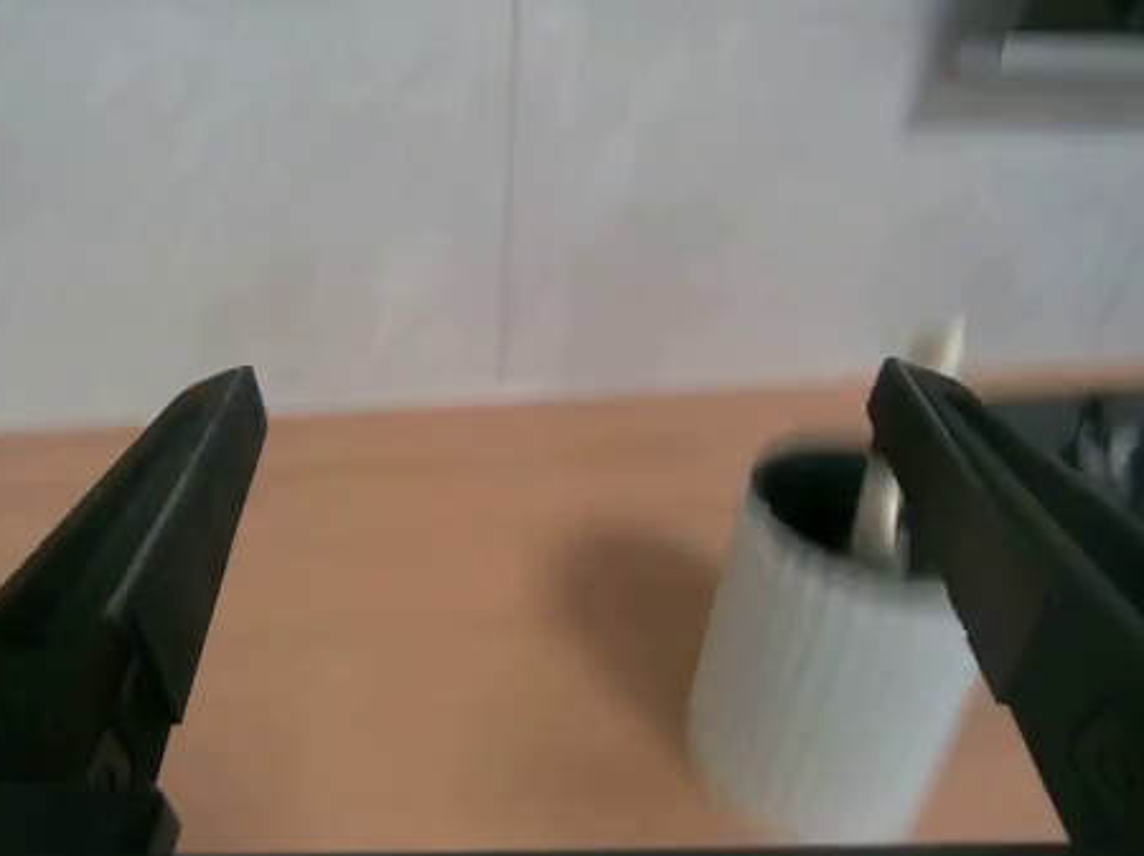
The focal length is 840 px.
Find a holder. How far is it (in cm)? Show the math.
Position in the image: (817, 671)
Endpoints: (710, 611), (968, 687)
Apparent size = √((968 - 710)² + (687 - 611)²) = 269 px
True size ≈ 13.5 cm
Distance = focal length × true size / apparent size = 840 × 13.5 / 269 = 42.2 cm
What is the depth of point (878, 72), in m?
0.853
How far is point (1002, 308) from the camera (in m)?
1.070
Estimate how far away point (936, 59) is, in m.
0.859
